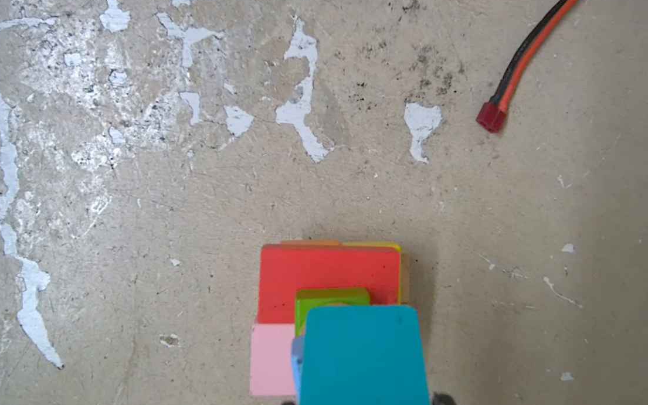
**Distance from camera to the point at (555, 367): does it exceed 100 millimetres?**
Yep

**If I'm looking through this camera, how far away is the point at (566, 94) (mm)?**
217

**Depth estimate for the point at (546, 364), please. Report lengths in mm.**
223

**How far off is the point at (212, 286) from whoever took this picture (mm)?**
211

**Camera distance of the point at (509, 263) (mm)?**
219

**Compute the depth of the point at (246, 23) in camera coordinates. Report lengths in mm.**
207

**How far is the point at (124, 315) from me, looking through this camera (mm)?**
210

